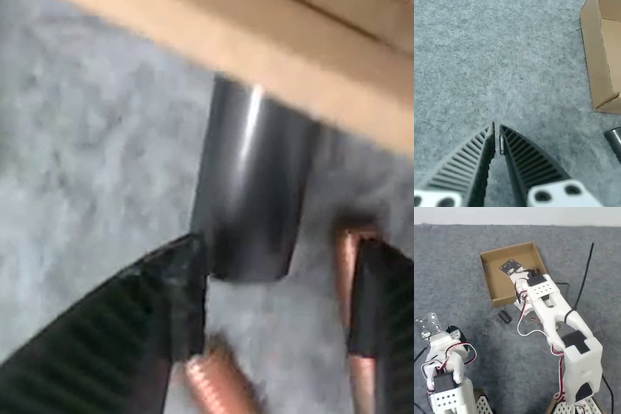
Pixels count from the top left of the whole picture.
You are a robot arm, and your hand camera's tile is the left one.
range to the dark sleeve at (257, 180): 13 cm
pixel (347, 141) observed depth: 14 cm
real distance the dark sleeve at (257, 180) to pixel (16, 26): 5 cm
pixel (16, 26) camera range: 14 cm
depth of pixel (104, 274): 15 cm
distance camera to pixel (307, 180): 14 cm
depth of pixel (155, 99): 14 cm
